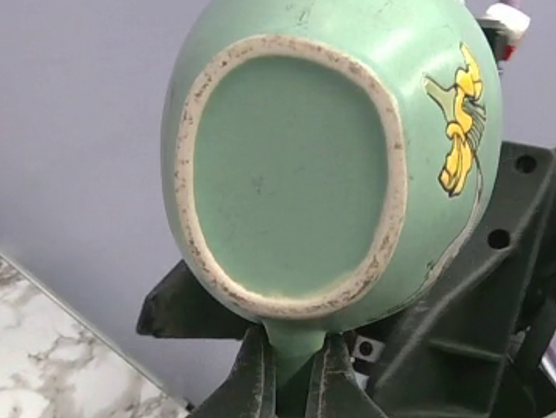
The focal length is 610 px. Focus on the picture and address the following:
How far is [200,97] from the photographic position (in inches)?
4.36

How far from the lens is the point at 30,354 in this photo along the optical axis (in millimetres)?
652

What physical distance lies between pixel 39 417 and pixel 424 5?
1.993 feet

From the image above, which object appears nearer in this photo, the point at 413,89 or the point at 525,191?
the point at 413,89

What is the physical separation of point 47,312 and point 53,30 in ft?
1.01

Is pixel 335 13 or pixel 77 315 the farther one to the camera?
pixel 77 315

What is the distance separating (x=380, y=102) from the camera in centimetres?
10.2

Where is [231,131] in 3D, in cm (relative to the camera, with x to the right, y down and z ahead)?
(-0.8, -1.3, 11.1)

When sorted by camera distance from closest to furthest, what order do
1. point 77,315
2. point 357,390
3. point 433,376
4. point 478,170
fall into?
1. point 357,390
2. point 478,170
3. point 433,376
4. point 77,315

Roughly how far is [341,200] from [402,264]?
0.056 feet

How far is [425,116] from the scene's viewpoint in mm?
106

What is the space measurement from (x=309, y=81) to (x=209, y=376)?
73.9cm

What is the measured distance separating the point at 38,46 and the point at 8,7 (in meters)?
0.05

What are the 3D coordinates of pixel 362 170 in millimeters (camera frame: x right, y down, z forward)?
(15, -6, 106)

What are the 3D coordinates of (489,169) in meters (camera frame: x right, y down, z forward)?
(0.044, -0.008, 0.125)

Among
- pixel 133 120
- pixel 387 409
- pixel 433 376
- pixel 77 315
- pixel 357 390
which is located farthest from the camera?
pixel 77 315

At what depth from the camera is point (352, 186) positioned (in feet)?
0.35

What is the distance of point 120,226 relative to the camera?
0.74m

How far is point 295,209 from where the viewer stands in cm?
11.1

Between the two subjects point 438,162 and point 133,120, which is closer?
point 438,162

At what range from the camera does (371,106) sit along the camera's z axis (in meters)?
0.10

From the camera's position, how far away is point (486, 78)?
0.12 metres
